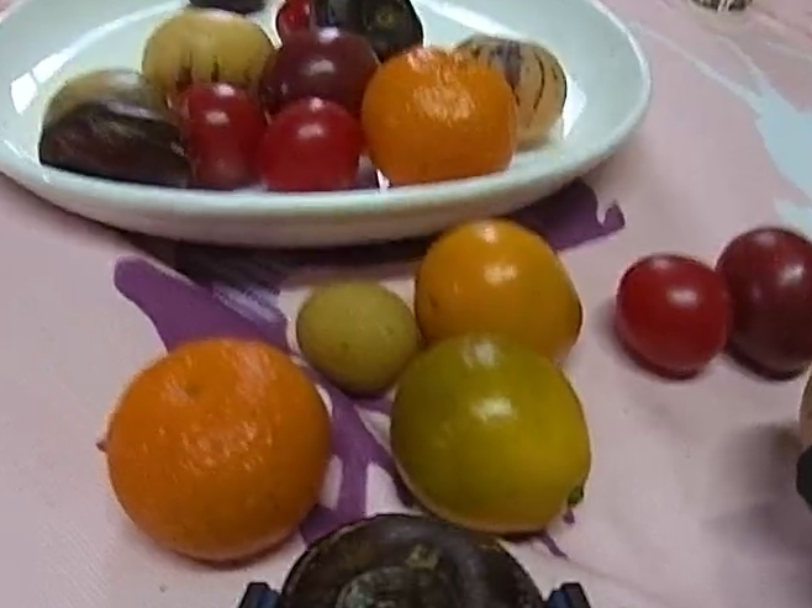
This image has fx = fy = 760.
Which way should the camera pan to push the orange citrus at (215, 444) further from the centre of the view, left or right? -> Right
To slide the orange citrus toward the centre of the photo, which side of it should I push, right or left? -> Left
